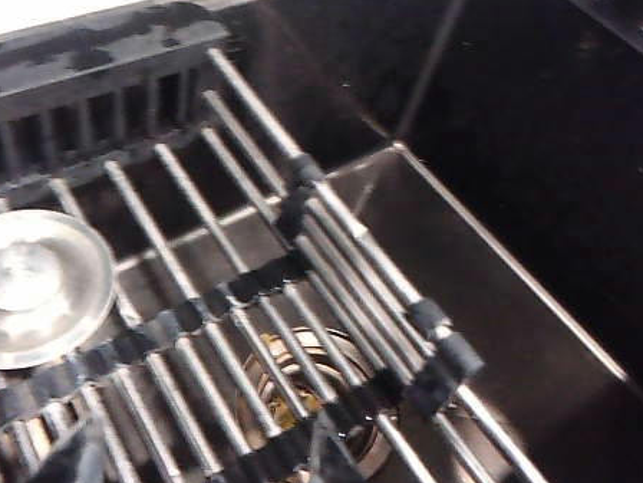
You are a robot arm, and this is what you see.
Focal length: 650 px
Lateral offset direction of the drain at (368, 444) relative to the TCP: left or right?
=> Right.
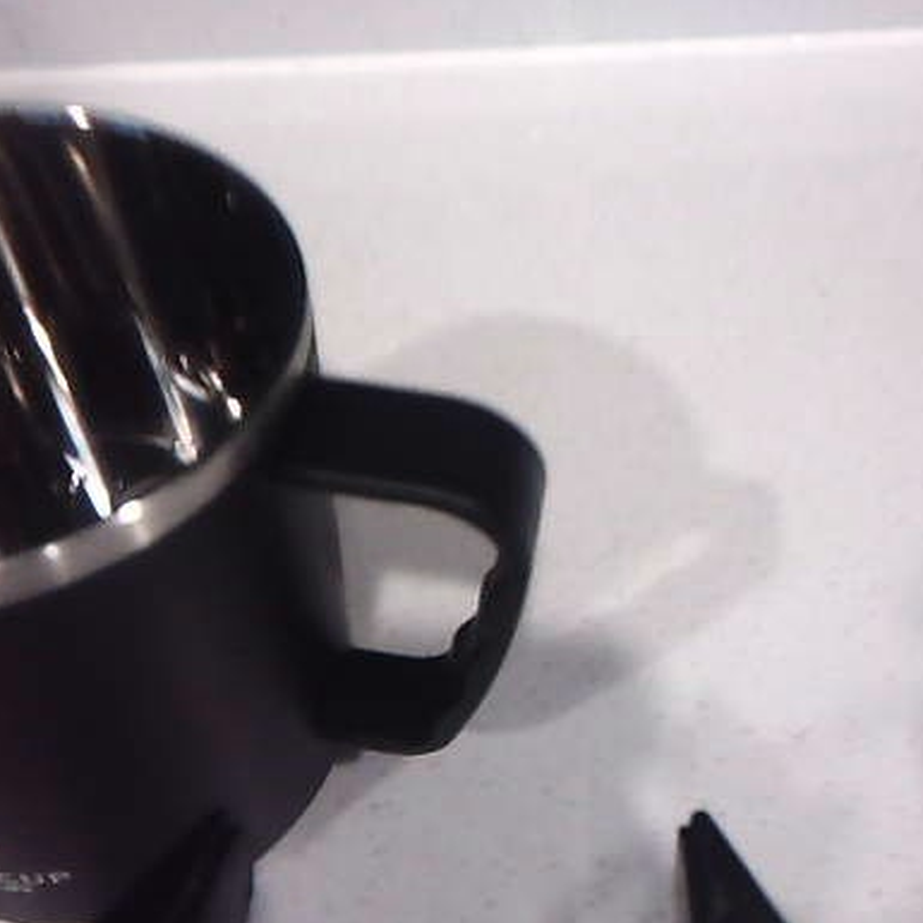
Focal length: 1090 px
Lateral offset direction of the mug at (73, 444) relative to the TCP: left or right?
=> Left.
